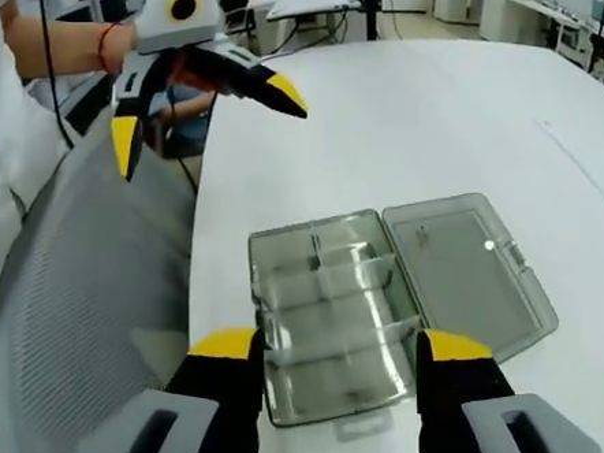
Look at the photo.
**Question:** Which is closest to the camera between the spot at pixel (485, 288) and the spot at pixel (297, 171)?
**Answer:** the spot at pixel (485, 288)

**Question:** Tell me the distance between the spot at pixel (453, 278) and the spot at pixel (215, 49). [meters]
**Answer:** 0.292 meters

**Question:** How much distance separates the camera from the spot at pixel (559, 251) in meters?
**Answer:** 0.223 meters

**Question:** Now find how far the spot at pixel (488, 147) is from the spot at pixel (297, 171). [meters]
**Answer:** 0.275 meters

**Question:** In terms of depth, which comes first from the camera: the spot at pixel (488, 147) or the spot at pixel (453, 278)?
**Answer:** the spot at pixel (453, 278)

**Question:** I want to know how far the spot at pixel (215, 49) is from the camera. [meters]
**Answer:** 0.222 meters

